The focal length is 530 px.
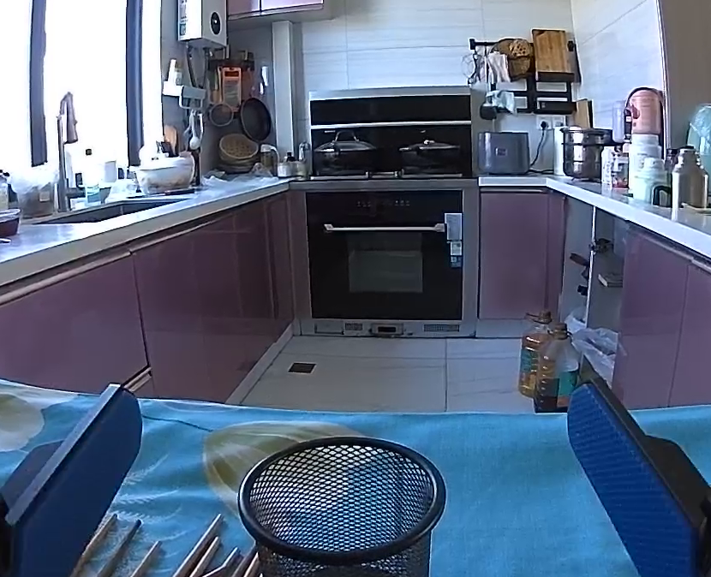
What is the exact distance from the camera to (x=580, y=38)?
8.187ft

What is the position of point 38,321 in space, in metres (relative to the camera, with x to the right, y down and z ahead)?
(-0.596, 0.074, 0.866)

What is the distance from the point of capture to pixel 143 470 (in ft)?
1.217

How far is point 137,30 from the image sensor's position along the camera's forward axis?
86.38 inches

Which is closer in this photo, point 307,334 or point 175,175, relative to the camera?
point 175,175

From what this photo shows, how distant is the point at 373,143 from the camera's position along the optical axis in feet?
8.743

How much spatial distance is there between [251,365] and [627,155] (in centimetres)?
168.0

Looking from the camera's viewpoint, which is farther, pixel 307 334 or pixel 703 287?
pixel 307 334

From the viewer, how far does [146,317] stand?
1285 millimetres

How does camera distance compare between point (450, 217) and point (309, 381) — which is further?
point (450, 217)

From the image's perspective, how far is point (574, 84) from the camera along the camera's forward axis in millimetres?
2626

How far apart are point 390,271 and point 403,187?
419 millimetres

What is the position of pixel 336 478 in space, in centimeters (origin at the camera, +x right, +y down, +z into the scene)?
(-0.9, 9.5, 25.0)

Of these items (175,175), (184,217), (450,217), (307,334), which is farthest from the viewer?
(307,334)

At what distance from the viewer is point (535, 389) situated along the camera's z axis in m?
1.872

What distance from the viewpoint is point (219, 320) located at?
179.2 centimetres

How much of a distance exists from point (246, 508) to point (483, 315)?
2431 millimetres

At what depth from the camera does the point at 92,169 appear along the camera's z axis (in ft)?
5.750

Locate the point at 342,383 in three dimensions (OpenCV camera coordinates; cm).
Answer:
(-5.5, 39.8, 216.6)

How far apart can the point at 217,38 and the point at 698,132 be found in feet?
7.635

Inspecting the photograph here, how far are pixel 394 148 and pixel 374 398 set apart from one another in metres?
1.306

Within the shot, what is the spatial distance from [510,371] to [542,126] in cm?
141.8

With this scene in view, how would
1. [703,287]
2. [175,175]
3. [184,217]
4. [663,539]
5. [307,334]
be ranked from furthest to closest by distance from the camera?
1. [307,334]
2. [175,175]
3. [184,217]
4. [703,287]
5. [663,539]
